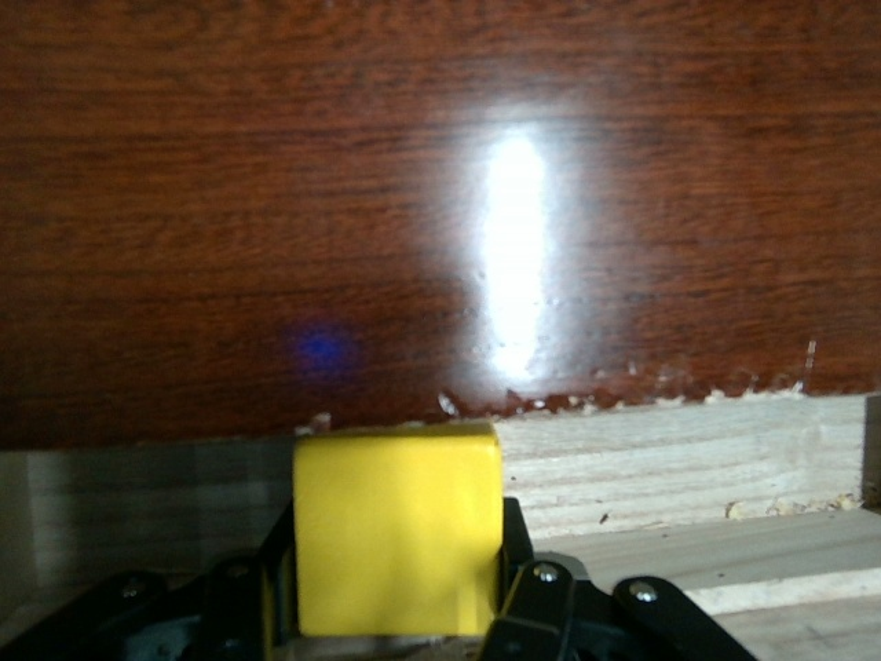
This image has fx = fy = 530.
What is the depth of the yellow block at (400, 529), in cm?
12.5
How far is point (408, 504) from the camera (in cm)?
12.6
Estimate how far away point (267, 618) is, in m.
0.105
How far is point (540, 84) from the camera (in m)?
0.092
